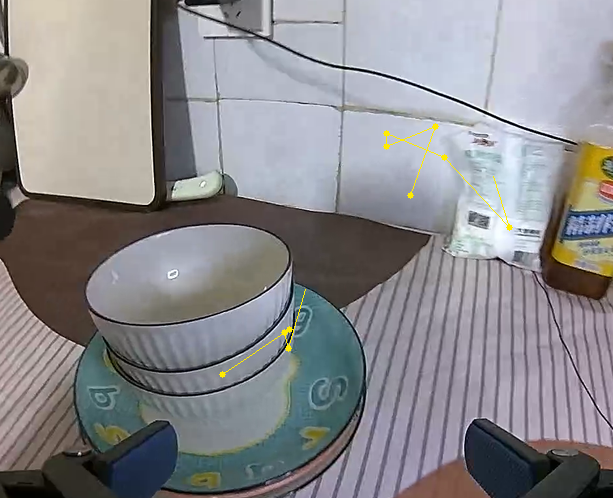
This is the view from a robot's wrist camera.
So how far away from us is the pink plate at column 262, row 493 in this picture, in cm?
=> 25.8 cm.
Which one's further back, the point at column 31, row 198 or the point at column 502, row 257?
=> The point at column 31, row 198.
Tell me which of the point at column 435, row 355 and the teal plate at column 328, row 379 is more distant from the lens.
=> The point at column 435, row 355.
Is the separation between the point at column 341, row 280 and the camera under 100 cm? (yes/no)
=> Yes.
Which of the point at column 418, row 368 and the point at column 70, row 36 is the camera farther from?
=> The point at column 70, row 36.
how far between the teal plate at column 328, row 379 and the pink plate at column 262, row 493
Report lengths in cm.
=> 9.9 cm.
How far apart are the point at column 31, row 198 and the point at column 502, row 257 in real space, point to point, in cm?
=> 64.9 cm.
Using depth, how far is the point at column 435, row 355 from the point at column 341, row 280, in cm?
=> 12.7 cm.
